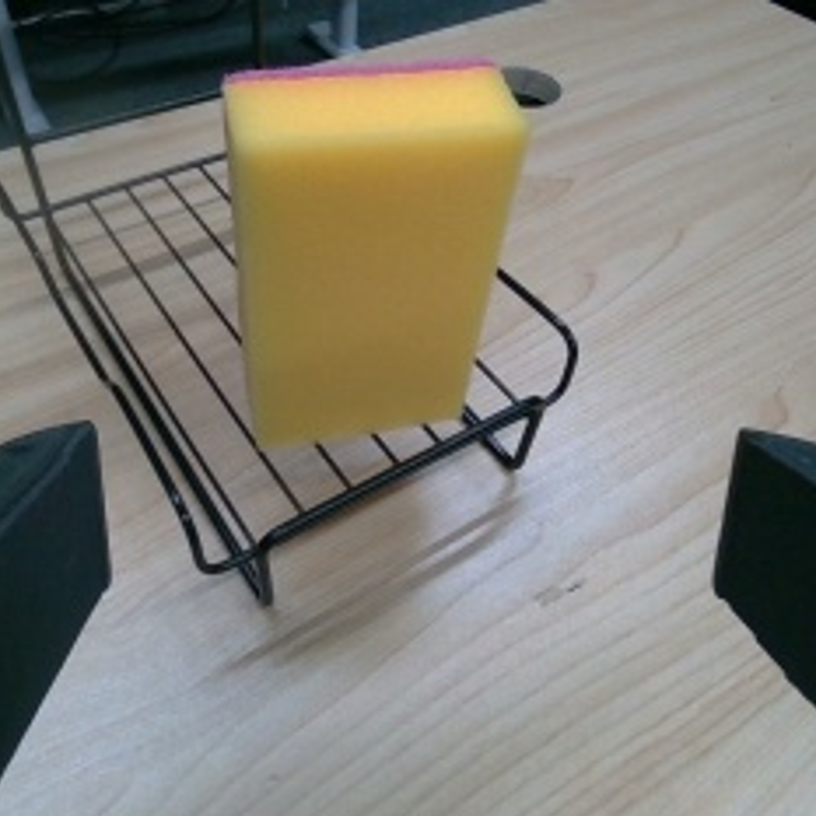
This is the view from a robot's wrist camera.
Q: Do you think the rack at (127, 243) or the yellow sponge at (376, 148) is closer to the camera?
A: the yellow sponge
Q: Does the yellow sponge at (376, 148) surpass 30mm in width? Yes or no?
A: Yes.
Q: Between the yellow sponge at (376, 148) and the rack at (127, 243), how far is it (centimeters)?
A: They're about 21.9cm apart.
